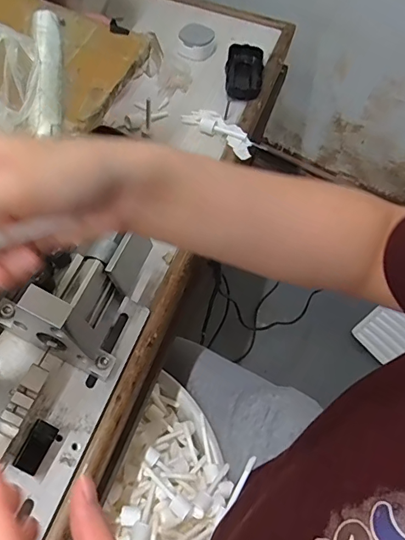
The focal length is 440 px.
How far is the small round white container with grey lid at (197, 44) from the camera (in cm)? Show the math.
Endpoints: (178, 43), (216, 43)
Actual span ≈ 6.1 cm
Apparent span = 216 − 178 = 38 px
Depth = focal length × actual span / apparent span = 440 × 6.1 / 38 = 70.6 cm
